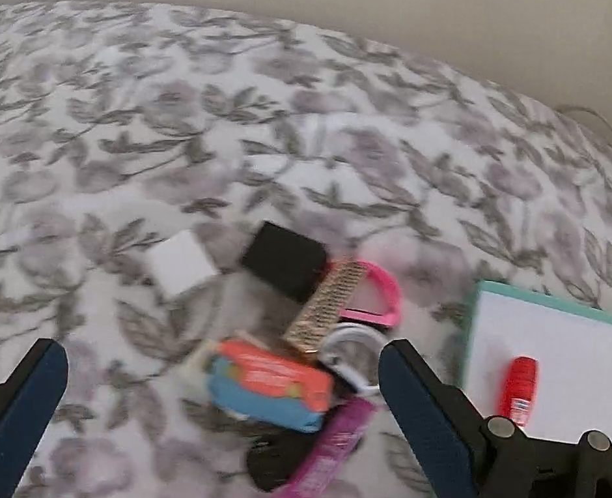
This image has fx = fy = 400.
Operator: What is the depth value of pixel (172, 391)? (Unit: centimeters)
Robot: 24.9 cm.
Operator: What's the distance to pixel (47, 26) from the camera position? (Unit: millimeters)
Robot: 439 mm.
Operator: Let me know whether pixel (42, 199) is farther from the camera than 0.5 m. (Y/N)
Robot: N.
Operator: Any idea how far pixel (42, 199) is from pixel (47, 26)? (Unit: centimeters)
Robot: 35.6 cm.
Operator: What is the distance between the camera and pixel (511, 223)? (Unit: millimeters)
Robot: 339 mm.
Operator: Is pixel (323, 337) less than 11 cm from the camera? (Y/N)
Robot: N.
